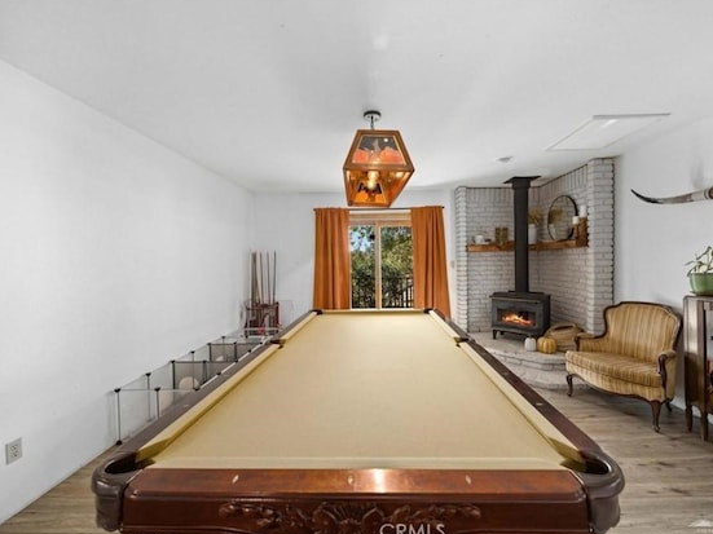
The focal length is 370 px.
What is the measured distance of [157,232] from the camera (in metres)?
3.26

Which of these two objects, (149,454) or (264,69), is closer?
(149,454)

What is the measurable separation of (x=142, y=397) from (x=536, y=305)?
419 centimetres

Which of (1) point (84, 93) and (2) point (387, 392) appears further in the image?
(1) point (84, 93)

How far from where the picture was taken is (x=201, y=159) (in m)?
3.80

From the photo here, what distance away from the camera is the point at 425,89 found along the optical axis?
2215mm

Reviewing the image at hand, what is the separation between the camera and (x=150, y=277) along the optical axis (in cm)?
316

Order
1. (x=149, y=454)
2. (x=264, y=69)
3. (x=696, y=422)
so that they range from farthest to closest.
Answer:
(x=696, y=422), (x=264, y=69), (x=149, y=454)

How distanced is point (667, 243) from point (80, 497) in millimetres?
4642

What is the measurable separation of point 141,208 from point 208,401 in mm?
2241

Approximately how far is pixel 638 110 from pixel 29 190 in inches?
152

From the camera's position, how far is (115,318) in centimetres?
274

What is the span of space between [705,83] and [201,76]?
9.75 ft

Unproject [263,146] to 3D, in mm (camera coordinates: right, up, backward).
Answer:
(-819, 1066, -3351)

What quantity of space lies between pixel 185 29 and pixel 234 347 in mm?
3228

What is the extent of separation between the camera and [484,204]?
17.6ft

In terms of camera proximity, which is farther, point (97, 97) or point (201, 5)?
point (97, 97)

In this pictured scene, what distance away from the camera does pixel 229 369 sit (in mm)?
1798

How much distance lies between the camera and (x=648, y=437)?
2.64m

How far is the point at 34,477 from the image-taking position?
83.0 inches

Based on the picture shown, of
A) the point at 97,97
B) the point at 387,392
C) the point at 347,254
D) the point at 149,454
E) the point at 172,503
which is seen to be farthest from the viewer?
the point at 347,254

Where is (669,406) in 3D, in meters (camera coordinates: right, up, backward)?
(2.65, -1.18, -3.06)

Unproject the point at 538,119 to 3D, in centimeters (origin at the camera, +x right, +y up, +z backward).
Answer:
(136, 110, -273)
